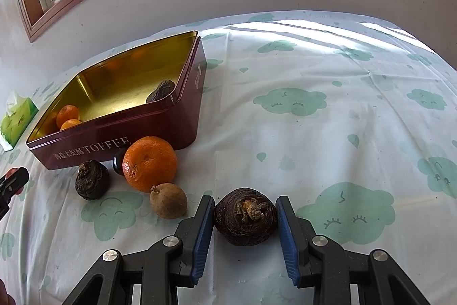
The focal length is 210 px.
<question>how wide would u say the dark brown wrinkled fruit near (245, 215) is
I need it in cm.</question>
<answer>3</answer>
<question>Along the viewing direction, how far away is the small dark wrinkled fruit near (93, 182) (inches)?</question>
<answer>6</answer>
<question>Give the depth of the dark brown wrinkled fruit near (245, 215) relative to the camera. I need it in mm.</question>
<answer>105</answer>
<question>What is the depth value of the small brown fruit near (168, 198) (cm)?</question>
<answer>12</answer>
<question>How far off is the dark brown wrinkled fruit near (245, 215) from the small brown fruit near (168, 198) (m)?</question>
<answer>0.05</answer>
